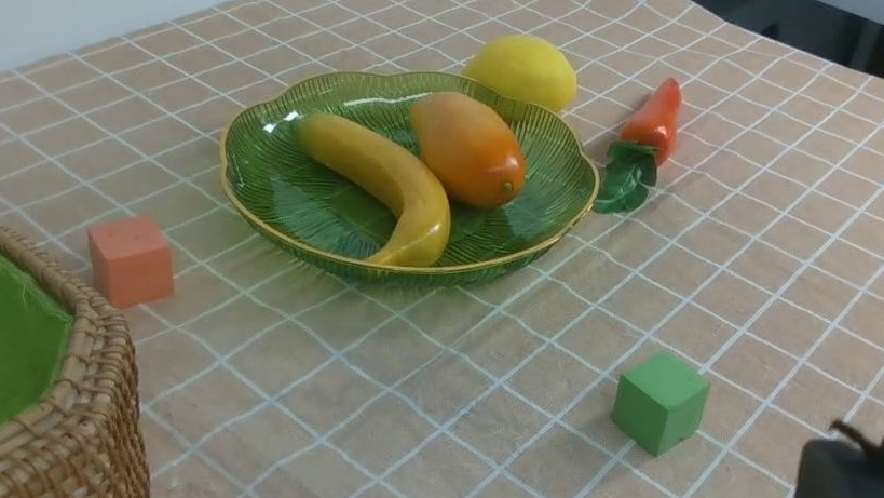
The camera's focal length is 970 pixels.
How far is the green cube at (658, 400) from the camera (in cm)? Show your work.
Physical span ≈ 5.1 cm
Edge pixels: (629, 371), (692, 433)
Apparent span = sqrt((692 - 629)^2 + (433 - 371)^2) = 88 px
Depth = focal length * physical span / apparent span = 970 * 5.1 / 88 = 56.2 cm
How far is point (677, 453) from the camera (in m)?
0.535
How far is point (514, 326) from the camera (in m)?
0.607
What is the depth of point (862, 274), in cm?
69.0
